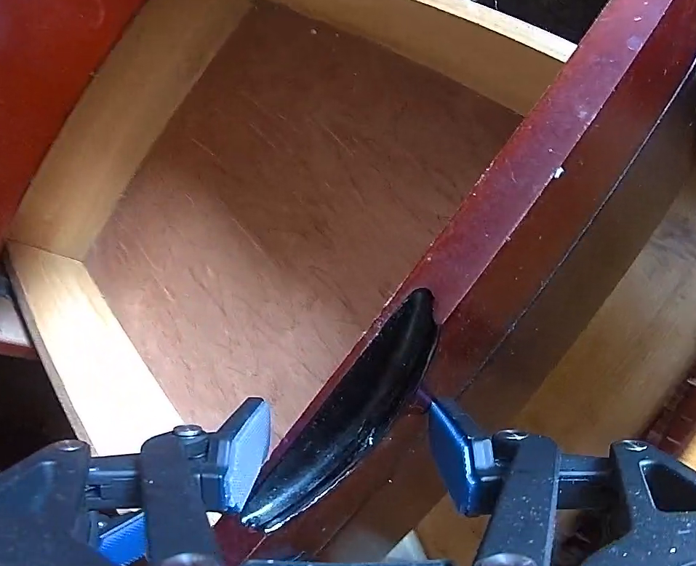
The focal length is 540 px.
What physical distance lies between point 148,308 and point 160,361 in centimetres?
4.3

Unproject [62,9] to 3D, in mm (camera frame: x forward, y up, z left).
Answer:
(219, 139, 142)

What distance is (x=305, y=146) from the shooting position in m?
0.348

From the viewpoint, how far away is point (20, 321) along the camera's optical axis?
0.351 meters

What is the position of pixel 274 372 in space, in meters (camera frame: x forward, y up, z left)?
(0.324, -0.055, 0.045)

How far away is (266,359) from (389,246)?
103mm

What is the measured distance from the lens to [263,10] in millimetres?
395

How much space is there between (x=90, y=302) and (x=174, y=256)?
8.6 cm

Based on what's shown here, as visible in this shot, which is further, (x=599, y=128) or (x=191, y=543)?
(x=599, y=128)

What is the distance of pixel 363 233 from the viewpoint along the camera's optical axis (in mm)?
315

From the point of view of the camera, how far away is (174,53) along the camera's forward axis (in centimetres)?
38.5

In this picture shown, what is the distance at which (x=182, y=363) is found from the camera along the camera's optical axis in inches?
14.14

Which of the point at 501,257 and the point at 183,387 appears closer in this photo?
the point at 501,257

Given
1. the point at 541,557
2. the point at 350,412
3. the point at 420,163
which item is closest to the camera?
the point at 541,557

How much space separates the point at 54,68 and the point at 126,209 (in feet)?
0.637

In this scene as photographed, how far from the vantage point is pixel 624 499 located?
7.1cm

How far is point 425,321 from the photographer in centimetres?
12.7

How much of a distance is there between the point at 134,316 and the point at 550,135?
1.136 ft

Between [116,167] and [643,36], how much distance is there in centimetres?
39.8

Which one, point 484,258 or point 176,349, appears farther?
point 176,349

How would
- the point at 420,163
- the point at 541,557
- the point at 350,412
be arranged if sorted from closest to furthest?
the point at 541,557, the point at 350,412, the point at 420,163

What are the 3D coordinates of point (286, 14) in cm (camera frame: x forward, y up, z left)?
(38.1, 20.8, 4.7)

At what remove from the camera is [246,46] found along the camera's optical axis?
39.5 centimetres
